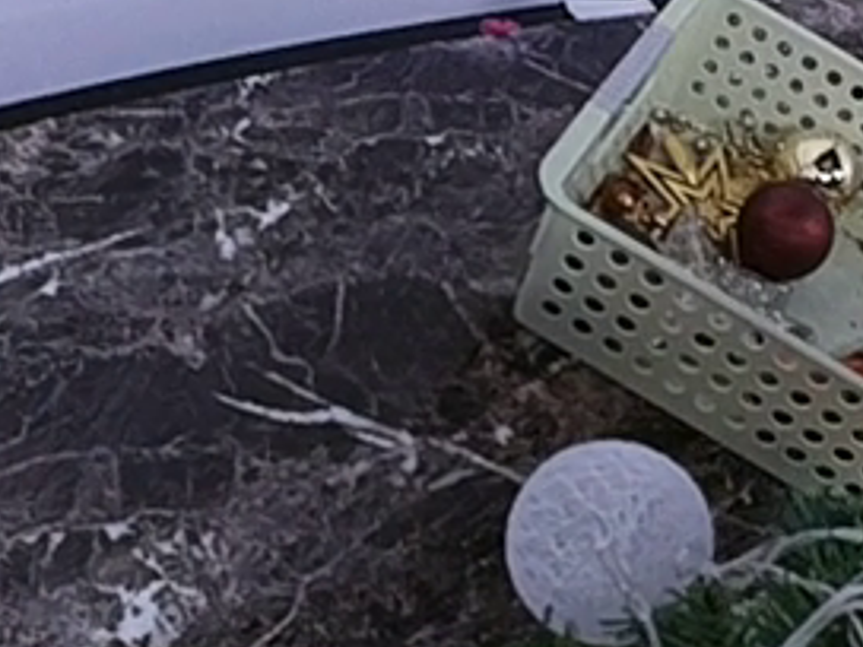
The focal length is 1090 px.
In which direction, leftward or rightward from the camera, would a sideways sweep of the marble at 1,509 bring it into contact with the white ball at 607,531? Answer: Rightward
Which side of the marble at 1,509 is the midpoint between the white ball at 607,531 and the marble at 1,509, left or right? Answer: Right
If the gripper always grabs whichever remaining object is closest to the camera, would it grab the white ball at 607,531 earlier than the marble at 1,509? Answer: Yes
